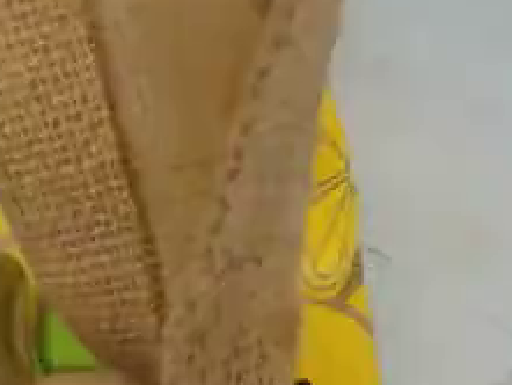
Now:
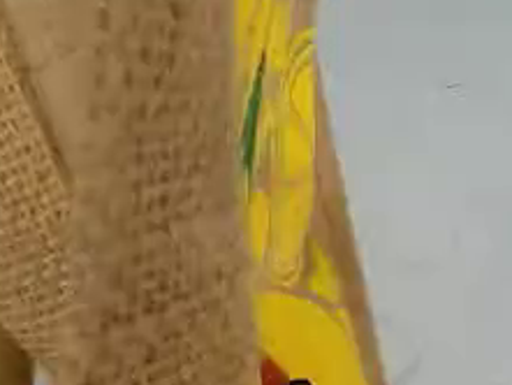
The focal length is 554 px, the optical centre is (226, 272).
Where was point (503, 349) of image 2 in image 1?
out of view
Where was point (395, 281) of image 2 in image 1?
[499, 253]
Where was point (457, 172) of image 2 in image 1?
out of view
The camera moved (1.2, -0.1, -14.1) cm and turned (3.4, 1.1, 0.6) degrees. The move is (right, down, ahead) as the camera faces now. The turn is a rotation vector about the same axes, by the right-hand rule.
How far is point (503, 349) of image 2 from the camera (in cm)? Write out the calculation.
In image 1: out of view, so can't triangulate
Estimated depth ≈ 48.4 cm
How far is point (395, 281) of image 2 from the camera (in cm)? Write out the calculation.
In image 1: (499, 253)
Lens distortion: small
Corrected for the turn = (499, 253) rotated by (-3.4, -1.1, -0.6) degrees = (486, 283)
Parallax in x = 486 − 395 = 91 px
Pixels from centre = 486 − 226 = 260 px
Depth = (focal length × move right − pixels from centre × move ahead) / parallax = (554 × 1.2 − 260 × (-14.1)) / 91 = (664.8 − (-3666)) / 91 = 4330.8 / 91 = 47.6 cm
